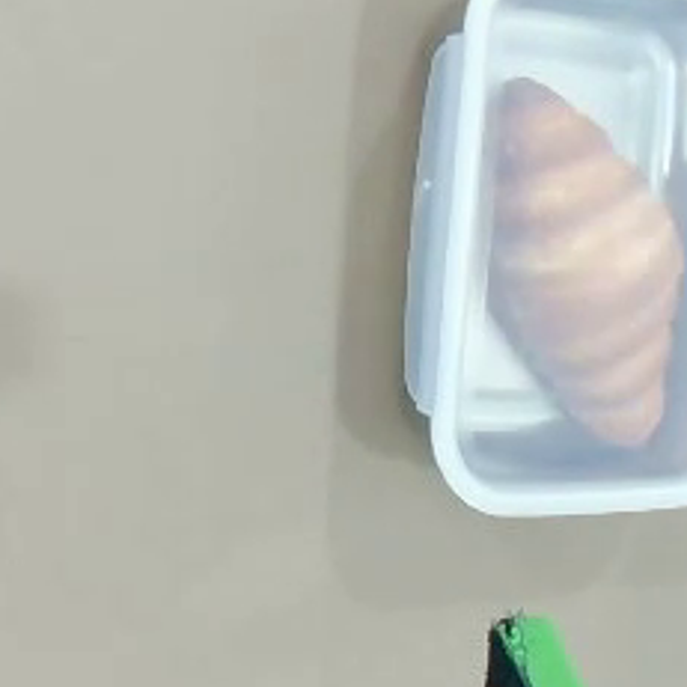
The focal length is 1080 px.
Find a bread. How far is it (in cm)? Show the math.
Position in the image: (590, 263)
Endpoints: (583, 425), (590, 119)
Apparent size = sqrt((590 - 583)^2 + (425 - 119)^2) = 306 px
Real size ≈ 12.3 cm
Depth = focal length * real size / apparent size = 1080 * 12.3 / 306 = 43.4 cm
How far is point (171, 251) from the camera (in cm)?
38.2
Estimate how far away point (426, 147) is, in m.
0.393
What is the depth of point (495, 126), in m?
0.398
